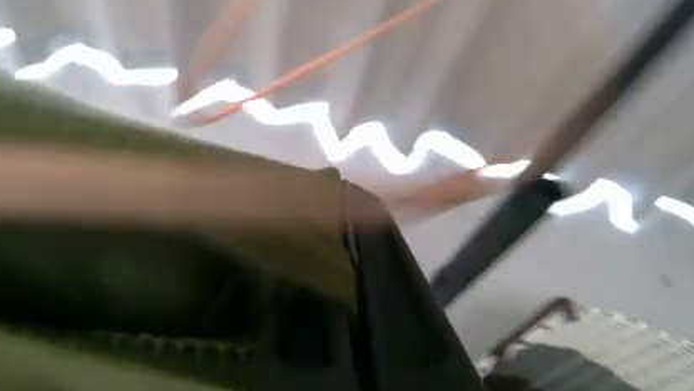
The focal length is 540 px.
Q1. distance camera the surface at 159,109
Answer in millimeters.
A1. 1338

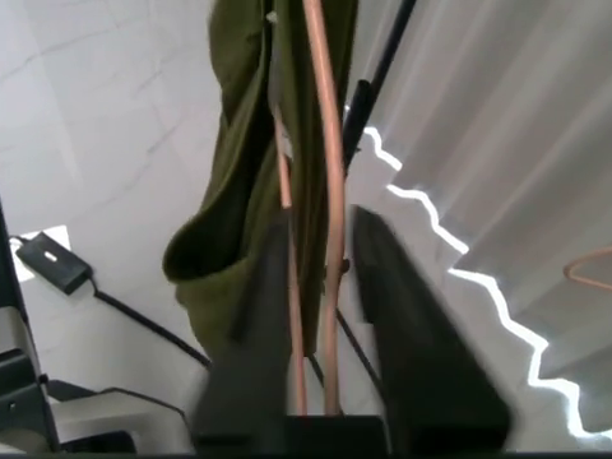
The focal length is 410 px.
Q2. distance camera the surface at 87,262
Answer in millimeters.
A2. 1231

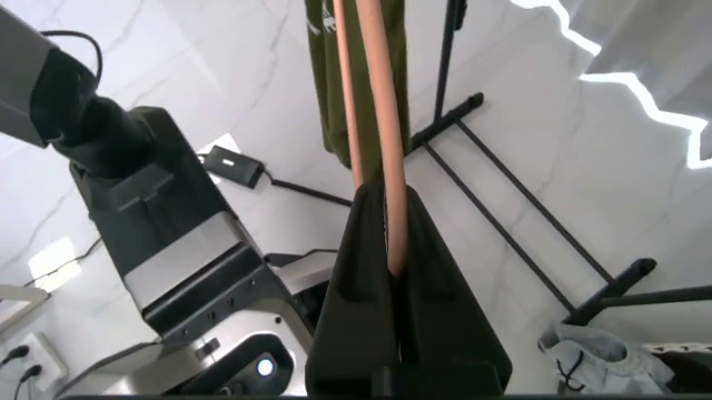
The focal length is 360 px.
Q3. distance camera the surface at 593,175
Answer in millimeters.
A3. 1129

